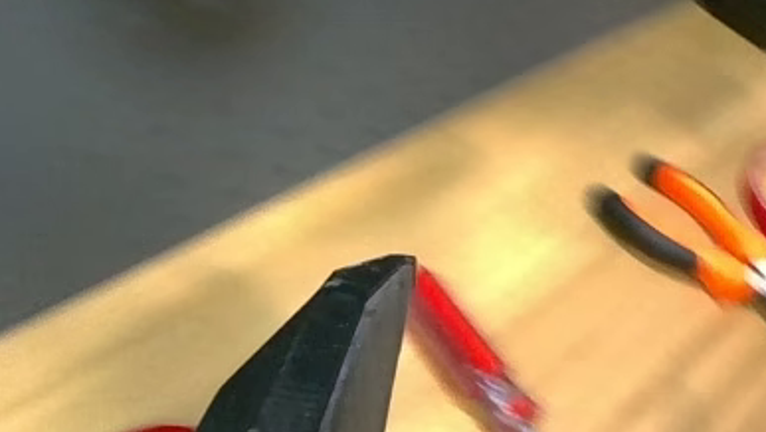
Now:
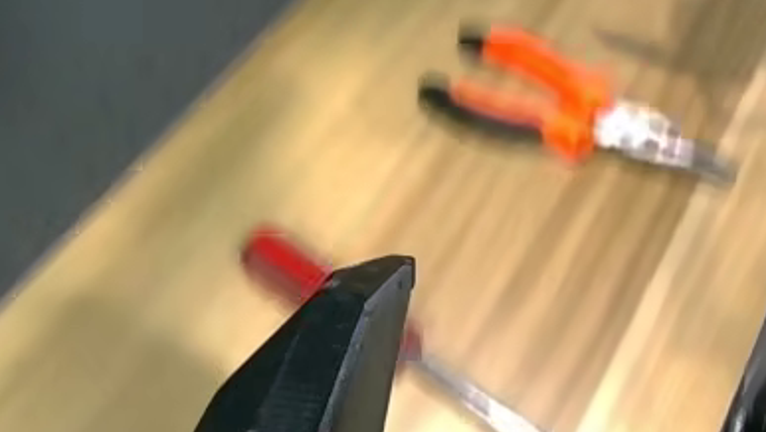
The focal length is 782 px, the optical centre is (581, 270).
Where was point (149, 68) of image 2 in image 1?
[371, 97]
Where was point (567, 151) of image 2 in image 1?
[715, 290]
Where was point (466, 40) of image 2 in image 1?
[637, 168]
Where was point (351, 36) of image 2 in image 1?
[539, 131]
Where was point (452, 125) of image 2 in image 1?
[611, 235]
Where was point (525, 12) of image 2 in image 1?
[697, 160]
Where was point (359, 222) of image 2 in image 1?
[503, 293]
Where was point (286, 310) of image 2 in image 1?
[412, 350]
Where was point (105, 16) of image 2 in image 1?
[361, 40]
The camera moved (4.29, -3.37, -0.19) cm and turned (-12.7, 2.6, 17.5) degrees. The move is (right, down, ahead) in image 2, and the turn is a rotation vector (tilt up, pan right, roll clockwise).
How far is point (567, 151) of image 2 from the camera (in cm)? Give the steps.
Match in image 1: (715, 290)
Lens distortion: small
Corrected for the turn = (715, 290) rotated by (12.7, -2.6, -17.5) degrees = (655, 81)
Disparity in x = 655 − 567 = 88 px
Pixels from centre = 655 − 581 = 74 px
Depth = (focal length × move right − pixels from centre × move ahead) / disparity = (782 × 4.29 − 74 × (-0.19)) / 88 = (3354.78 − (-14.06)) / 88 = 3368.84 / 88 = 38.3 cm
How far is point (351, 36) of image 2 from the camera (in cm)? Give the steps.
Match in image 1: (539, 131)
Lens distortion: small
Corrected for the turn = (539, 131) rotated by (12.7, -2.6, -17.5) degrees = (430, -30)
Disparity in x = 430 − 351 = 79 px
Pixels from centre = 430 − 581 = -151 px
Depth = (focal length × move right − pixels from centre × move ahead) / disparity = (782 × 4.29 − (-151) × (-0.19)) / 79 = (3354.78 − 28.69) / 79 = 3326.09 / 79 = 42.1 cm
